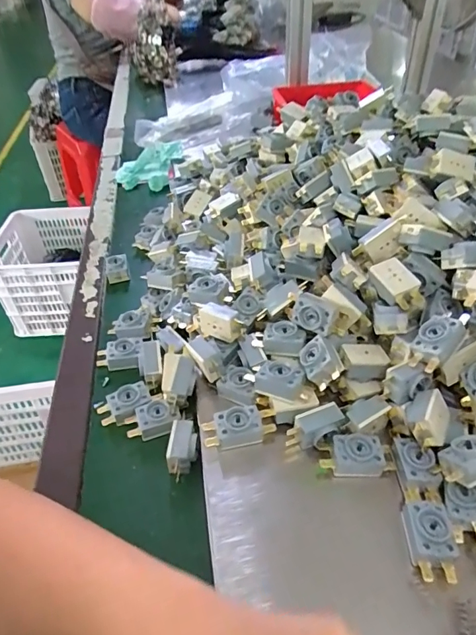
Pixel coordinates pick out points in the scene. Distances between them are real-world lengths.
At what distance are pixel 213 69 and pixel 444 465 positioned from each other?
4.548ft

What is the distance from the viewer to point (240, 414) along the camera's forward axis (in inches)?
14.32

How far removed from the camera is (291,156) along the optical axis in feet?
2.04

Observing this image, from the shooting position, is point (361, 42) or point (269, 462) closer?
point (269, 462)

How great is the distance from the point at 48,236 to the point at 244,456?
1719 millimetres

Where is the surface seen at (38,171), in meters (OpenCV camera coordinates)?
(-1.141, -0.835, 2.535)

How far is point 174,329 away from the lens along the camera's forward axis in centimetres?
47.4

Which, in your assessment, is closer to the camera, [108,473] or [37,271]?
[108,473]

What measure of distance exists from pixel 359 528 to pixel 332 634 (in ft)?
0.38

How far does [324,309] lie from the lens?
0.39m

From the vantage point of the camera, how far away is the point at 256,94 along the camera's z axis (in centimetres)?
113.3

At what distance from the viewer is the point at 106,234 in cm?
65.8

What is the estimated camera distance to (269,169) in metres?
0.60

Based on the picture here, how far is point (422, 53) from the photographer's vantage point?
0.93 m

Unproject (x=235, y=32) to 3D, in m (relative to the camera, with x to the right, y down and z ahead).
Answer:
(-0.008, -0.976, 1.518)

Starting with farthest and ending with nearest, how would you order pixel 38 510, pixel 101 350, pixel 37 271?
1. pixel 37 271
2. pixel 101 350
3. pixel 38 510

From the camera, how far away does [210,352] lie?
0.39m

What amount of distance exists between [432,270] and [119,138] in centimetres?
79.9

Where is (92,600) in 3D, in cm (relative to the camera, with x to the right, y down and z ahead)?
(-8.0, 15.6, 24.3)

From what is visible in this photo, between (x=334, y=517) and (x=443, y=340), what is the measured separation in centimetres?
15.6

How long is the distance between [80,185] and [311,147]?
1987 millimetres

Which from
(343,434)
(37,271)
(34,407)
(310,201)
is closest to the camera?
(343,434)

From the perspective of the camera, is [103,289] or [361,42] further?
[361,42]
